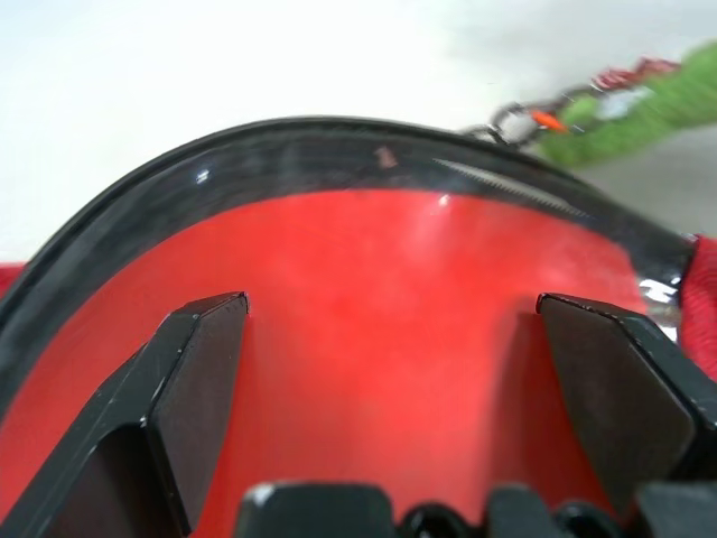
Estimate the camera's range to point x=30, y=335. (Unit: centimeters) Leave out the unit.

10.0

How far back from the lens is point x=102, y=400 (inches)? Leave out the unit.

2.4

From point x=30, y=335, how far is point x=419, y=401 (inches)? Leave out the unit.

3.5

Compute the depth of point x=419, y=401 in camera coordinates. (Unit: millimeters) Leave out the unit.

95

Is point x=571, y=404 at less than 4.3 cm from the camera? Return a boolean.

false

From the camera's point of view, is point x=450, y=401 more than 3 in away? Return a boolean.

true

